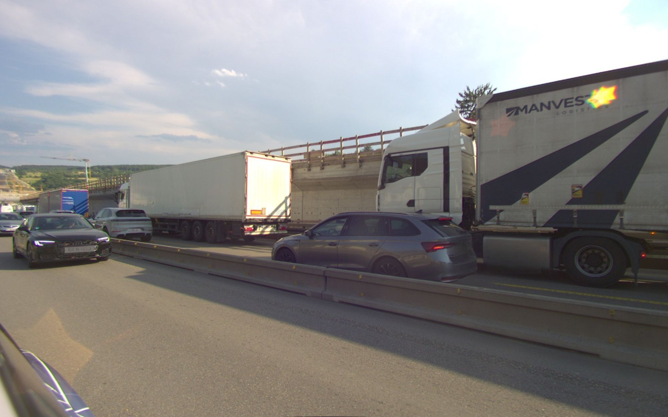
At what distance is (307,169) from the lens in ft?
70.0

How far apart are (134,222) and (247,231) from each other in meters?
5.93

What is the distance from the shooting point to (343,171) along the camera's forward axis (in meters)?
19.6

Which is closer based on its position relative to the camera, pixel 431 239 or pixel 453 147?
pixel 431 239

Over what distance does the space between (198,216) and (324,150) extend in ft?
26.1

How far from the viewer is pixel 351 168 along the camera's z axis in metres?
19.2

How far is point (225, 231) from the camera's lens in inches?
629

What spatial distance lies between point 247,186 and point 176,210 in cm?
656

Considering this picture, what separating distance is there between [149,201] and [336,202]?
1134 cm

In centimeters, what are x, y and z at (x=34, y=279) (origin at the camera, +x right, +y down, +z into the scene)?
(-670, 159, 789)

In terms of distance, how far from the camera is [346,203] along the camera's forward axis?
2089 centimetres

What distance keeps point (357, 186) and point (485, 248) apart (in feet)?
46.9

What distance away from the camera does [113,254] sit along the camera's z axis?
41.2 ft

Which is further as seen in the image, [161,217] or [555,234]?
[161,217]

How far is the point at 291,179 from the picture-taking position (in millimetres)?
15868

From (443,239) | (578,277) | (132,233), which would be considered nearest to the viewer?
(443,239)

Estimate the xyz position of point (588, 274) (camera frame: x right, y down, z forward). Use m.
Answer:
(5.97, 1.51, 7.99)

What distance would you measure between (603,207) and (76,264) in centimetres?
1313

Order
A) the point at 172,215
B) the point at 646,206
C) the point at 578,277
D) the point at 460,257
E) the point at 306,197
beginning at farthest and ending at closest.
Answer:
the point at 306,197 > the point at 172,215 > the point at 578,277 > the point at 646,206 > the point at 460,257

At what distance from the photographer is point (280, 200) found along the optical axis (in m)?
15.4

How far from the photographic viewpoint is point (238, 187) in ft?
48.3

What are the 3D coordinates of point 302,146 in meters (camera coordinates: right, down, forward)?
(-1.61, -3.65, 21.57)

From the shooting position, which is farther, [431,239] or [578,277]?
[578,277]
